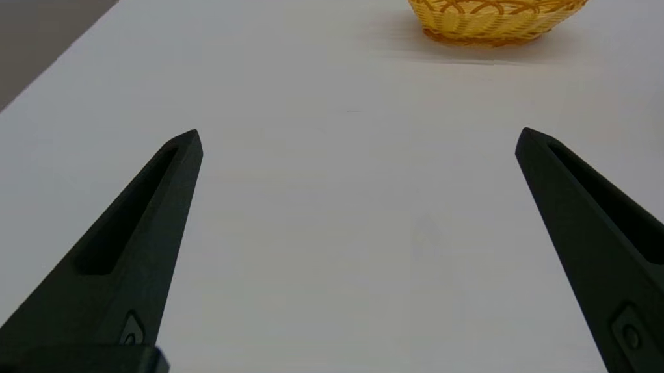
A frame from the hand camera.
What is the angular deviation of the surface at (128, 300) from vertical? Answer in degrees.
1 deg
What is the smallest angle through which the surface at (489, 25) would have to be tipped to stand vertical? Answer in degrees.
26 deg
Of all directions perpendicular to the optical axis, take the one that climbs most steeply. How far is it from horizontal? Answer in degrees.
44 deg
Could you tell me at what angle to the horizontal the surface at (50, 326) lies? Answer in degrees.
11 deg
